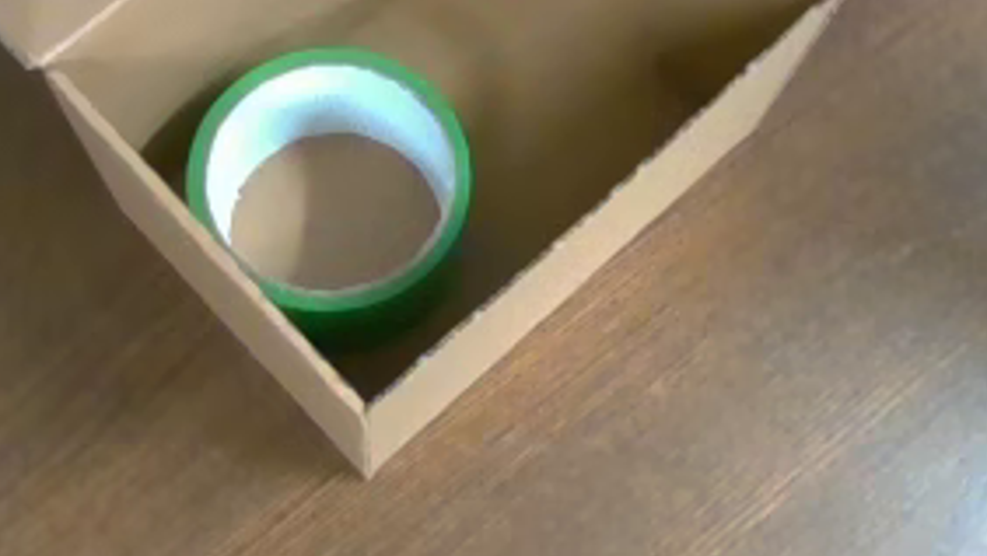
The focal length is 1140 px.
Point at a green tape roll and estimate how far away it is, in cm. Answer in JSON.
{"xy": [313, 92], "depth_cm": 38.9}
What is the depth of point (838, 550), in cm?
39.1
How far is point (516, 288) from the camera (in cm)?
30.5
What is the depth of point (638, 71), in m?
0.427
